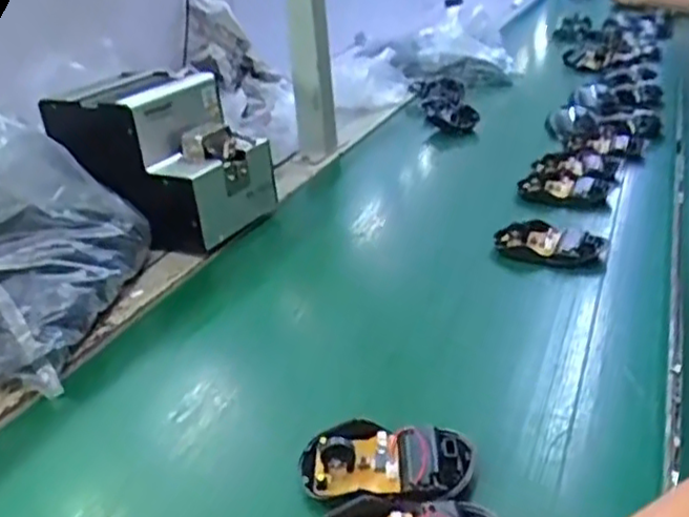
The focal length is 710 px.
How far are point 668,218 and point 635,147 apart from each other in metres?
0.193

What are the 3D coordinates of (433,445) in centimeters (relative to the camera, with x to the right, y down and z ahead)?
(5.0, 10.4, 39.6)

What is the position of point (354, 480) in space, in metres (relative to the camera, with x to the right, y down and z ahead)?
(0.006, 0.123, 0.393)

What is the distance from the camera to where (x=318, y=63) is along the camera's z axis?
35.42 inches

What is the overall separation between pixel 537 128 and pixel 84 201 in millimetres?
629

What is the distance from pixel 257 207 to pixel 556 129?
1.516 feet

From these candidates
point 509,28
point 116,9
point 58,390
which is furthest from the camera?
point 509,28

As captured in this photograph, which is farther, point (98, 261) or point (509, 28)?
point (509, 28)

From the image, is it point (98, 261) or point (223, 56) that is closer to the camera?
point (98, 261)

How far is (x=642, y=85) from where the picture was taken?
110.5 cm

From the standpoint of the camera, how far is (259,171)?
0.736 metres

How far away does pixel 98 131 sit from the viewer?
690mm

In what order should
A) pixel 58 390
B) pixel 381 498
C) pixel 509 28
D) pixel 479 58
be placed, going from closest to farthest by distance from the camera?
1. pixel 381 498
2. pixel 58 390
3. pixel 479 58
4. pixel 509 28

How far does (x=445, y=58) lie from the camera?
1304 millimetres

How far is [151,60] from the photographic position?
1022mm

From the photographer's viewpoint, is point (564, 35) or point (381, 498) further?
point (564, 35)

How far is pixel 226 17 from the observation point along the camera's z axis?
109.9cm

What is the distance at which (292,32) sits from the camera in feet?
2.939

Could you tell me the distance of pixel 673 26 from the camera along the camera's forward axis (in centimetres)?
143.3

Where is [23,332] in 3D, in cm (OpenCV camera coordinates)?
(-22.7, 5.2, 50.2)

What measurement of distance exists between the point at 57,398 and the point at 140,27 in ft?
2.161

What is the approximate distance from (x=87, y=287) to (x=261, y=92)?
23.96 inches

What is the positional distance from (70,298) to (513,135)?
0.658 meters
